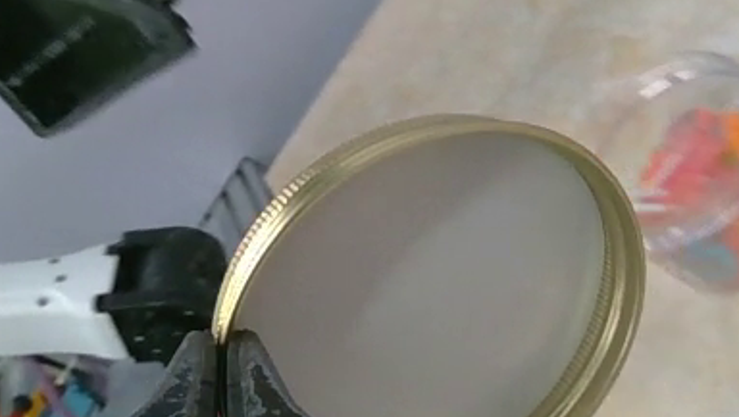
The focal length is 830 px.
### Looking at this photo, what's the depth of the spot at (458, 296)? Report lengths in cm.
15.8 centimeters

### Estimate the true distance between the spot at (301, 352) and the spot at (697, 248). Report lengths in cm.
25.0 centimeters

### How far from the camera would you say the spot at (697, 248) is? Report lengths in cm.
35.6 centimeters

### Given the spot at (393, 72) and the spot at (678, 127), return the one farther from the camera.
the spot at (393, 72)

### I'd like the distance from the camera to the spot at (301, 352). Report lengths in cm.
15.1 centimeters

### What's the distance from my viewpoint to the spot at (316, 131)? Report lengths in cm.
76.5 centimeters

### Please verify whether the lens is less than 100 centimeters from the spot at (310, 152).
yes

